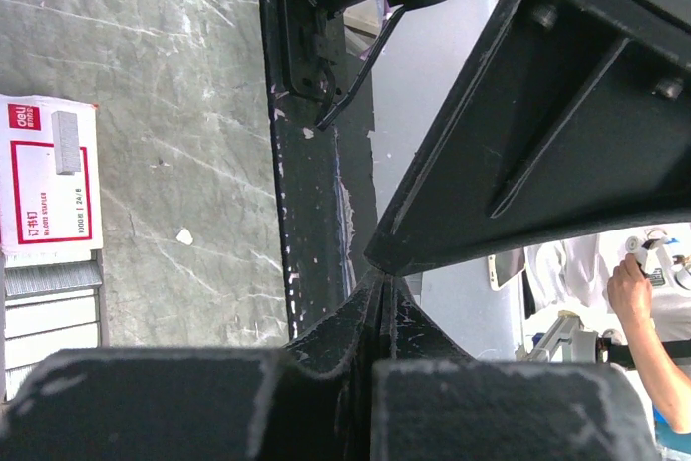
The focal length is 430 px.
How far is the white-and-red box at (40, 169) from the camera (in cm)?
18.2
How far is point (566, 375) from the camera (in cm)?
3.3
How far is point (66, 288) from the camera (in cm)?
19.2
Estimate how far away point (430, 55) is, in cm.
53.0
